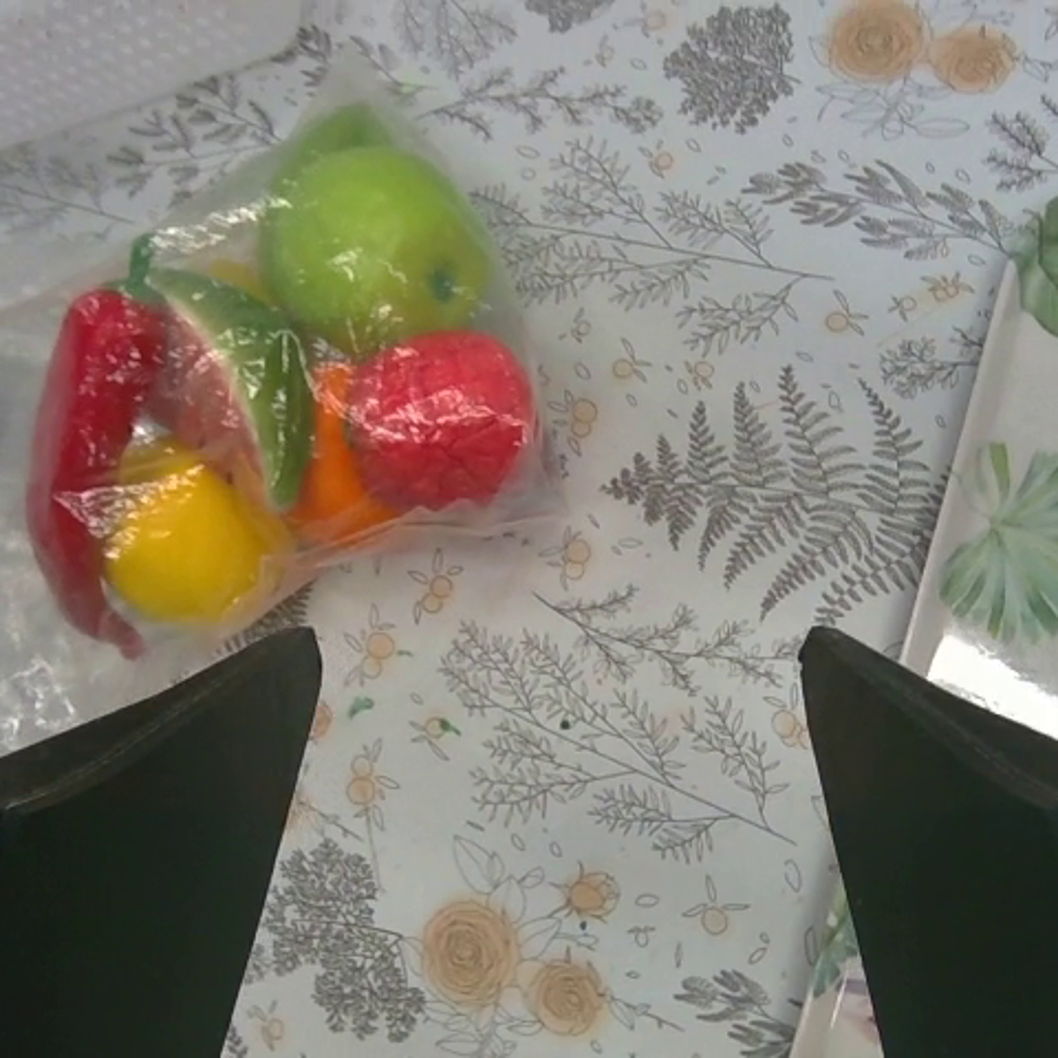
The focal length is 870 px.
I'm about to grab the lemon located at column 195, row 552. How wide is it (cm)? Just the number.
6.0

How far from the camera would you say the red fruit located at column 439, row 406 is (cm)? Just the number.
28.0

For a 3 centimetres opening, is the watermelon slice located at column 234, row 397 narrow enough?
no

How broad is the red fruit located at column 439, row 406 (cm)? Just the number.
6.0

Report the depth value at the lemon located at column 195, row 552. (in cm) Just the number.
31.1

